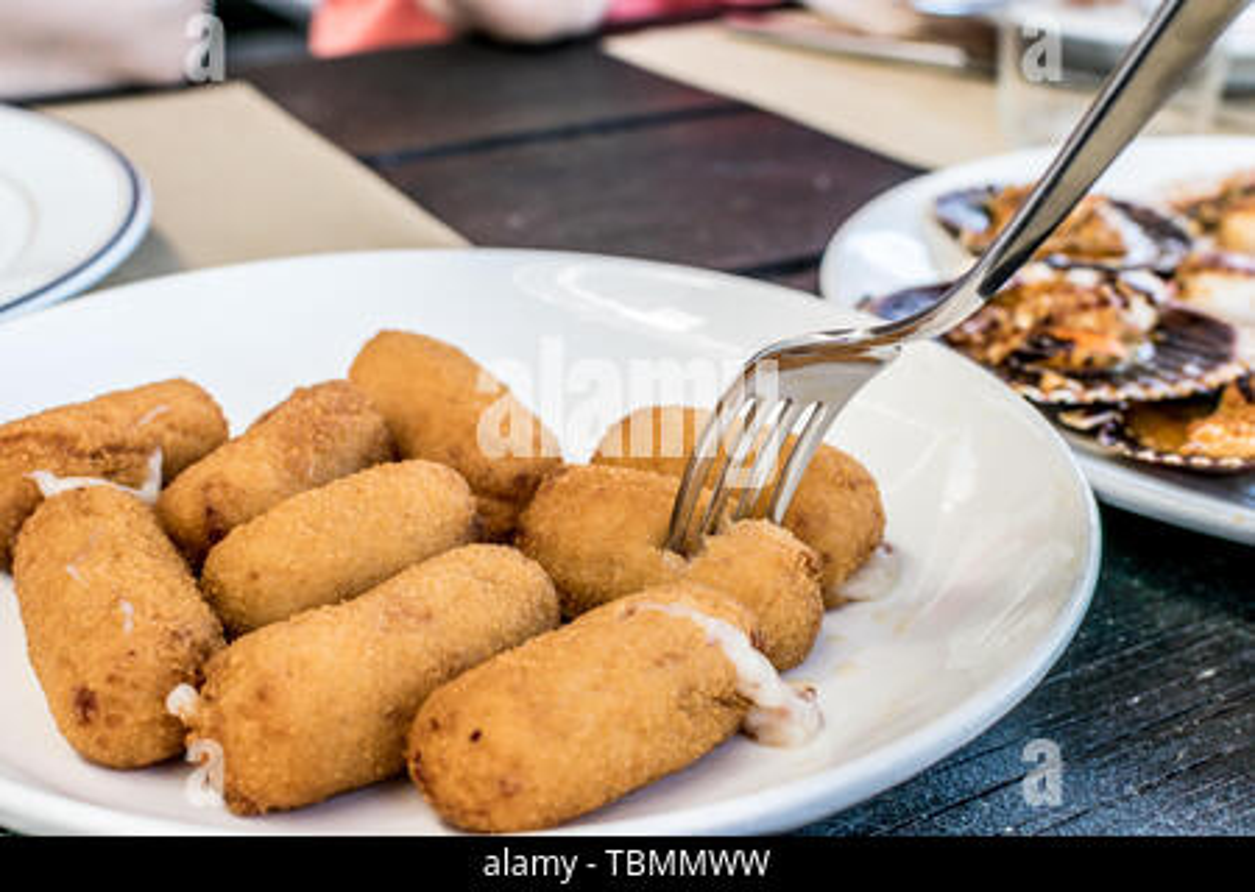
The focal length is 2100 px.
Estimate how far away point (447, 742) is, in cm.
38.4
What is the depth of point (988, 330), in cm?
60.8
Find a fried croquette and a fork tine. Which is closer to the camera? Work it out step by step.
Fried croquette: at (358, 675), depth ≈ 40.3 cm
Fork tine: at (701, 464), depth ≈ 44.4 cm
Depths: 40.3 < 44.4
Closer: fried croquette
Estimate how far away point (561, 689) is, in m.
0.391
